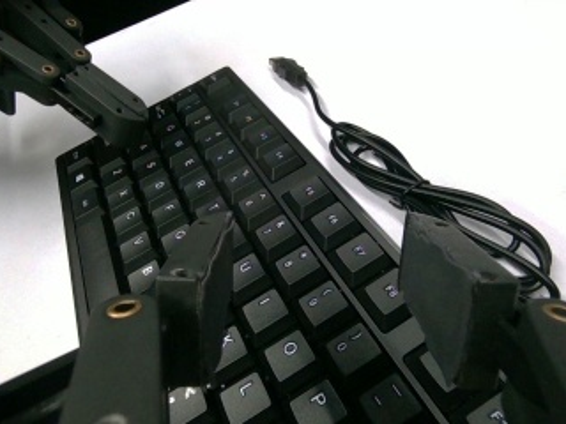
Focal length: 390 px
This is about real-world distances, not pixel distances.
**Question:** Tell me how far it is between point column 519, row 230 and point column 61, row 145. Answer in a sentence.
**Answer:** Point column 519, row 230 and point column 61, row 145 are 290 millimetres apart.

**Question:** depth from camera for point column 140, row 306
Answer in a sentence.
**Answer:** In camera coordinates, point column 140, row 306 has a depth of 67 millimetres.

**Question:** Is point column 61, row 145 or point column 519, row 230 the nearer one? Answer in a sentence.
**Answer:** In this photo, of point column 61, row 145 and point column 519, row 230, the one closer to the camera is point column 519, row 230.

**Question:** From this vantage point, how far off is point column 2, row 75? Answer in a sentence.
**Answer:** Seen from the camera, point column 2, row 75 lies at a depth of 175 millimetres.

